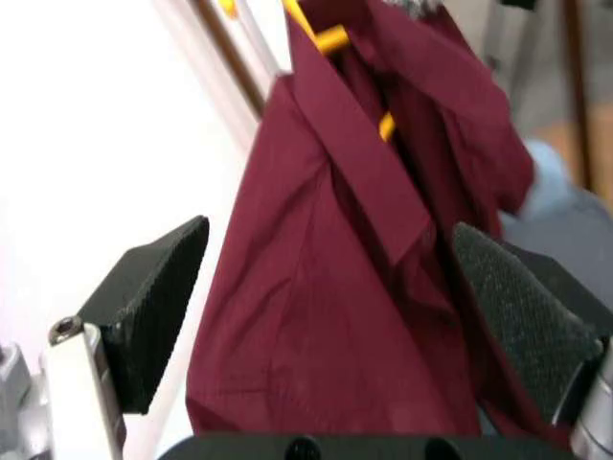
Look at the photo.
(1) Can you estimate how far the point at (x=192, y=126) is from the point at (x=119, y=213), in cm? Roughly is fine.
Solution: 28
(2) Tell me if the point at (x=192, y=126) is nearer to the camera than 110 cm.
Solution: yes
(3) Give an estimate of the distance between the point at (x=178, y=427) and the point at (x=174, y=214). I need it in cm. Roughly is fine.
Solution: 34
